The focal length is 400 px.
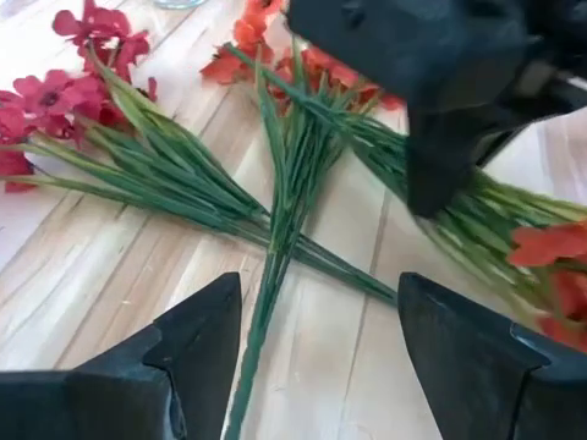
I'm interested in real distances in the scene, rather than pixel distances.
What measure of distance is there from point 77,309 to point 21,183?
95mm

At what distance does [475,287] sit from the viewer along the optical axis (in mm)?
194

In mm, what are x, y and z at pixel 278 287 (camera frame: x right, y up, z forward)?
(-7, -32, 188)

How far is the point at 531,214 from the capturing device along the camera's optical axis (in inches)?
6.46

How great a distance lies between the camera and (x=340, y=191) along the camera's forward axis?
0.23 m

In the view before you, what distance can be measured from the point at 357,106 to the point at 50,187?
0.622 ft

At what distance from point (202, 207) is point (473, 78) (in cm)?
15.3

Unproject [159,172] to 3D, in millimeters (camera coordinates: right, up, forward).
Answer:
(-74, 26, 216)

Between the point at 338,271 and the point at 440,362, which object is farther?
the point at 338,271

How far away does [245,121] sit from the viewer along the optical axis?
268 millimetres

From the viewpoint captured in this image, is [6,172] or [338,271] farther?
[6,172]

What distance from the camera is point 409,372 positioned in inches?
6.62

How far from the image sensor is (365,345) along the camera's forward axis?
17.5cm

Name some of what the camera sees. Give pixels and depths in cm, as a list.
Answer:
- red sprig [49,104]: 21.0 cm

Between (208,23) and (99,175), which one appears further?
(208,23)

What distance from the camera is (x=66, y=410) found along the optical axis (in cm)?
3.6

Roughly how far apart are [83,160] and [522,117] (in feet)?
0.68

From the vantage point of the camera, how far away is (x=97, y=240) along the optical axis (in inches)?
8.07
